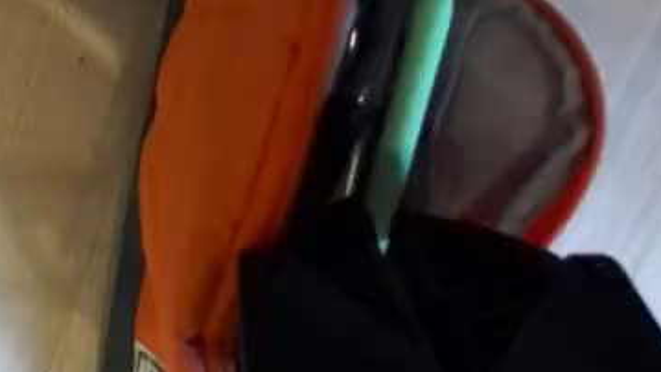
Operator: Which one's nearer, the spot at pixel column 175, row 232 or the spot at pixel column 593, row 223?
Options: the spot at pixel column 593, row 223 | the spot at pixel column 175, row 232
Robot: the spot at pixel column 175, row 232
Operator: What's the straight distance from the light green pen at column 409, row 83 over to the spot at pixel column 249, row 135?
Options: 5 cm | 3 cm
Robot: 5 cm
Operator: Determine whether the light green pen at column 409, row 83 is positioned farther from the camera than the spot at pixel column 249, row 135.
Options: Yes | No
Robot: Yes
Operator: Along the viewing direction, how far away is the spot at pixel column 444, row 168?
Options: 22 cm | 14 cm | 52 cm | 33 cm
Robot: 22 cm
